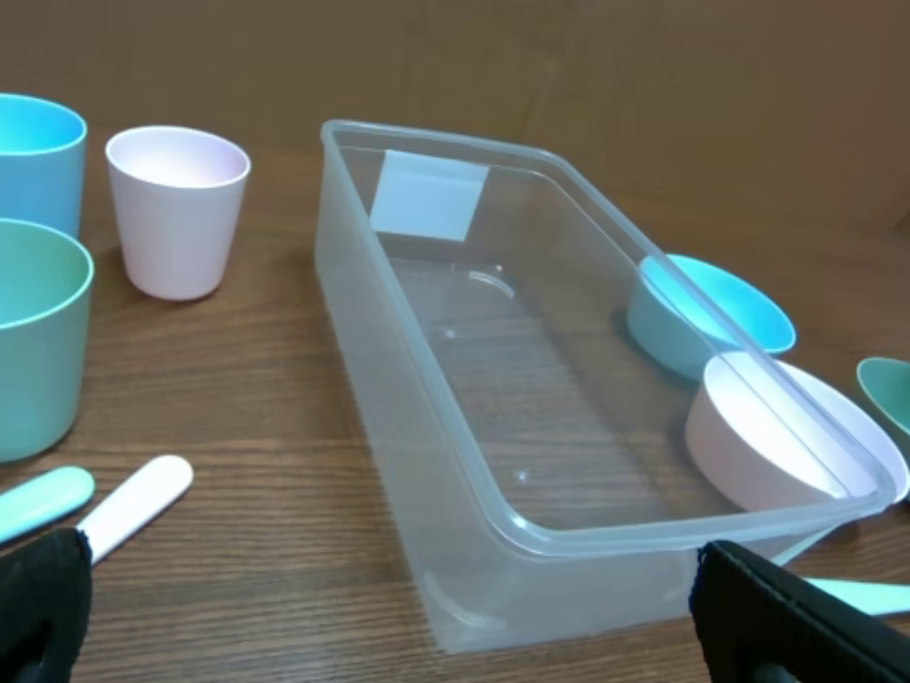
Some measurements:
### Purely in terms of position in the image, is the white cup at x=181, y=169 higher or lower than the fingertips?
higher

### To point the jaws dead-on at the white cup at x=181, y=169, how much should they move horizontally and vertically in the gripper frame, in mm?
131 mm to the left, 3 mm up

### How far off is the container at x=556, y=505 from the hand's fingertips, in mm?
approx. 250 mm

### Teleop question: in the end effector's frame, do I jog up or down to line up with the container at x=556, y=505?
down

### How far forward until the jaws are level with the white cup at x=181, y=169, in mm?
approx. 309 mm

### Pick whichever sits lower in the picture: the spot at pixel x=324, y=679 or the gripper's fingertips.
the spot at pixel x=324, y=679

